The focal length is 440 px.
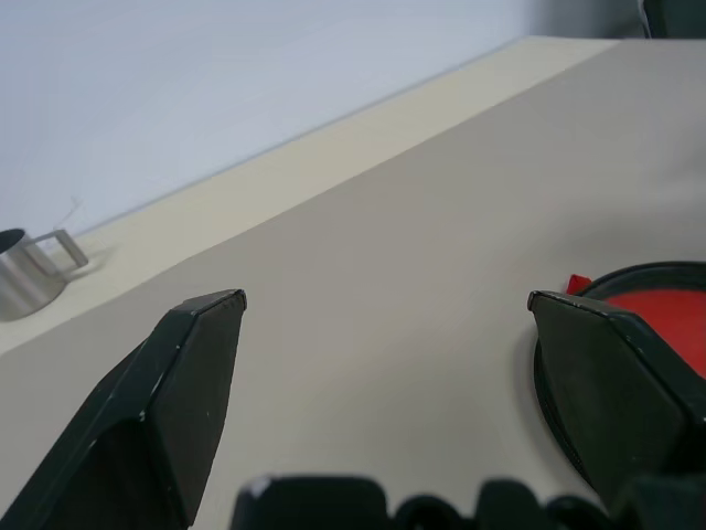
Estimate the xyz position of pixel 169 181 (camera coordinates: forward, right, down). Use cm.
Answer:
(62.6, -26.5, -12.4)

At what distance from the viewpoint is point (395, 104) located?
28.38 inches

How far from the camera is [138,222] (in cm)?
58.1

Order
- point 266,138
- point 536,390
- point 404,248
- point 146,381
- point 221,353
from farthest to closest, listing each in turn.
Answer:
point 266,138
point 404,248
point 536,390
point 221,353
point 146,381

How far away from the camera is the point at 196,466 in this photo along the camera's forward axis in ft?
0.235

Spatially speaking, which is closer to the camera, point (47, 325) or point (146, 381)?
point (146, 381)

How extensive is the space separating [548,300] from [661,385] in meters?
0.037

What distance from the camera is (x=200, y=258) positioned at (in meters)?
0.468

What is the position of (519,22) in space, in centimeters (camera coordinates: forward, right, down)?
(85.4, 32.8, -48.6)

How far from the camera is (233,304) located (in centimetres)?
9.5

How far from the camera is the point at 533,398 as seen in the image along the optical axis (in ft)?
0.819

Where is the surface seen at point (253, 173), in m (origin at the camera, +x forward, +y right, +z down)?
(0.623, -0.143, -0.134)

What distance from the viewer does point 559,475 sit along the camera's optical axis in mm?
214

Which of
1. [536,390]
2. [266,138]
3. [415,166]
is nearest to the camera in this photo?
[536,390]

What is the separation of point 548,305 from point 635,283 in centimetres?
21.9

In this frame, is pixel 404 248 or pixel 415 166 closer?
pixel 404 248

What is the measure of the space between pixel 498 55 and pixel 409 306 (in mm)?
695

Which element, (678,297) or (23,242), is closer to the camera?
(678,297)

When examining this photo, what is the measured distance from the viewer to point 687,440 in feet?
0.197

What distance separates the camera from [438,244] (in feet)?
1.257

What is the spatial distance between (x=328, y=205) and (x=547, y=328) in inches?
16.16

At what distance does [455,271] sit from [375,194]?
169 mm
